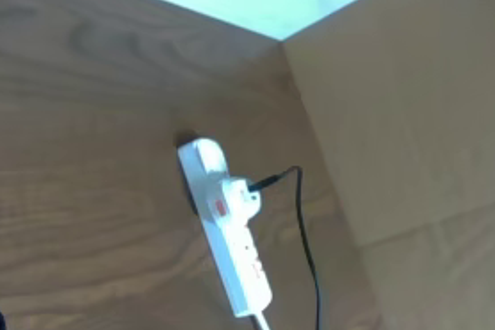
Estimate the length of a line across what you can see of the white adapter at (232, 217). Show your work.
Actual size ≈ 20.5 cm
Opposite edges: (204, 138), (265, 306)
Size in pixels = sqrt((265 - 204)^2 + (306 - 138)^2) = 179 px
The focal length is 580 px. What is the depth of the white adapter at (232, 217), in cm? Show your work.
Distance from the camera = focal length * actual size / size in pixels = 580 * 20.5 / 179 = 66.4 cm
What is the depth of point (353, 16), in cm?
102.2
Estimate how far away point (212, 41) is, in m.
0.851
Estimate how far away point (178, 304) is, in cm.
57.2
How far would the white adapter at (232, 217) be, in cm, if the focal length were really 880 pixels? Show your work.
Distance from the camera = focal length * actual size / size in pixels = 880 * 20.5 / 179 = 100.8 cm
